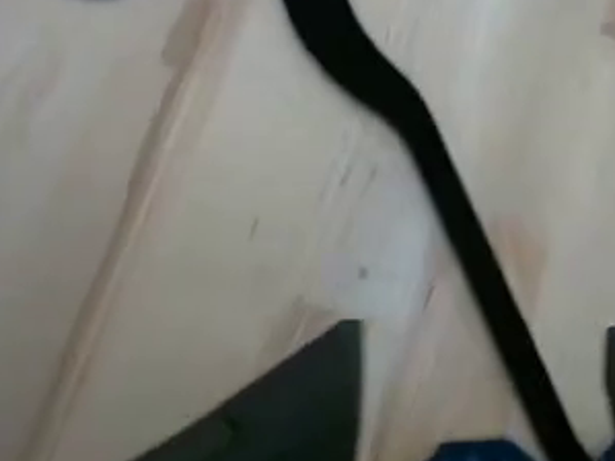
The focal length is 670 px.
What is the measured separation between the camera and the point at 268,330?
215 mm

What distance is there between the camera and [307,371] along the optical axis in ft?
0.289

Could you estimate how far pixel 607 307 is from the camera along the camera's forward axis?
0.225m

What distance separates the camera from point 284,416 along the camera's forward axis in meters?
0.074

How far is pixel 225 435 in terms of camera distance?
0.071 meters

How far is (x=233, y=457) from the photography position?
6.5 cm

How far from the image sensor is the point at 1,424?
8.02 inches
